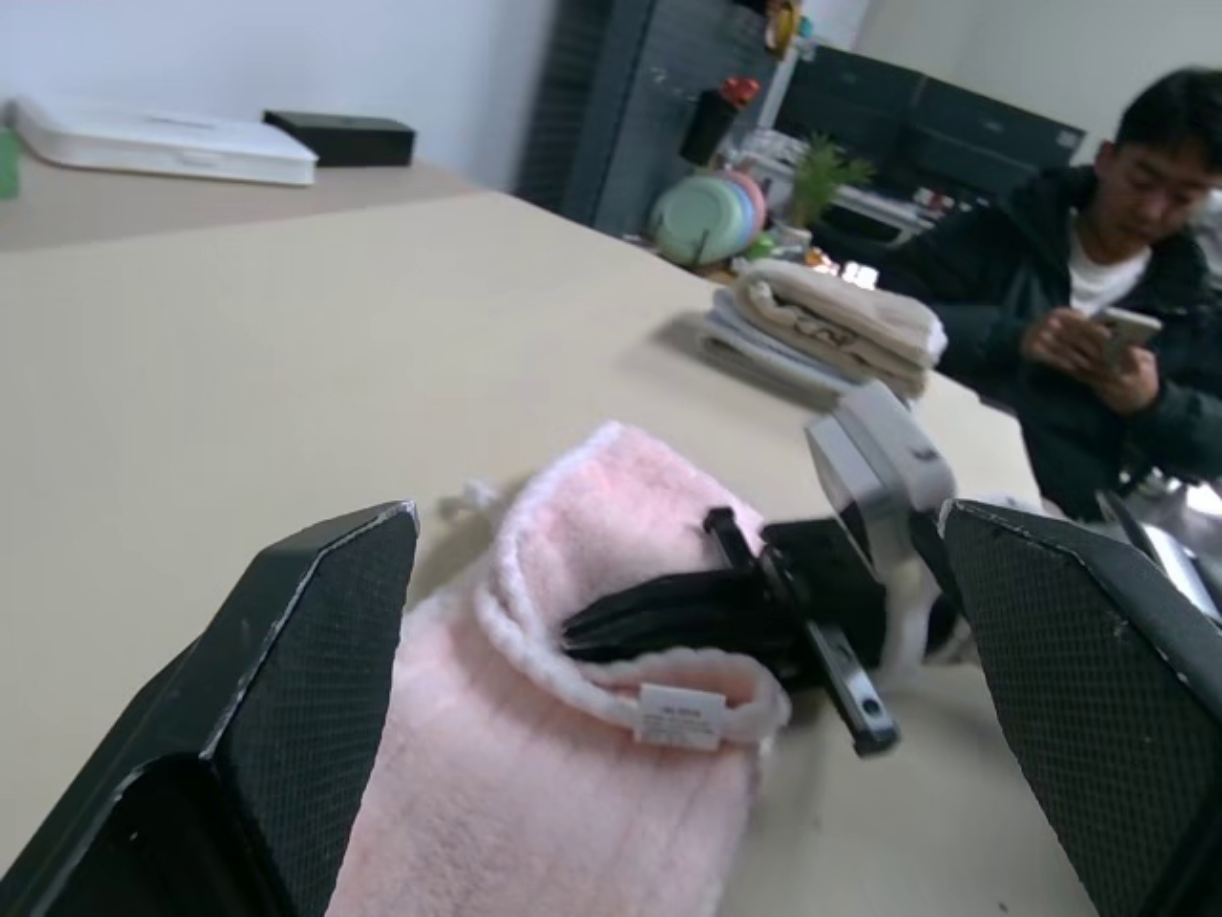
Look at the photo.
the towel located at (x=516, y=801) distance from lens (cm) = 20.5
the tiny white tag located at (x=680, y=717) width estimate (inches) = 0.7
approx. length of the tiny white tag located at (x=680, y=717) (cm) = 2.7
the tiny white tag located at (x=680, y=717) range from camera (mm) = 231
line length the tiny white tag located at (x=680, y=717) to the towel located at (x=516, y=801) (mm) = 56
